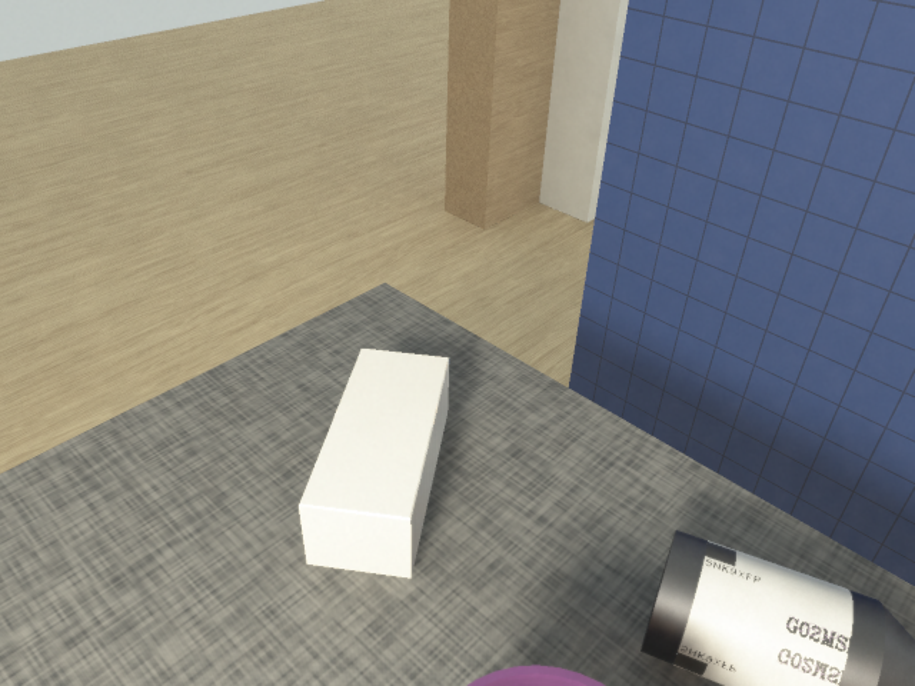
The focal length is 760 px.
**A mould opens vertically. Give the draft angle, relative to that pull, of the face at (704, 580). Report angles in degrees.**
73

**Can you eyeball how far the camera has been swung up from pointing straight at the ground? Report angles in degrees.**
53

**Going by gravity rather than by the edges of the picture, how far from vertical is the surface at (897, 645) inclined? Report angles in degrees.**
56

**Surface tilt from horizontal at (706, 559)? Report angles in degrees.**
5

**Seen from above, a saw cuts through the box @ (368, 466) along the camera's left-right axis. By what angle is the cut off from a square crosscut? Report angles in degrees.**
7

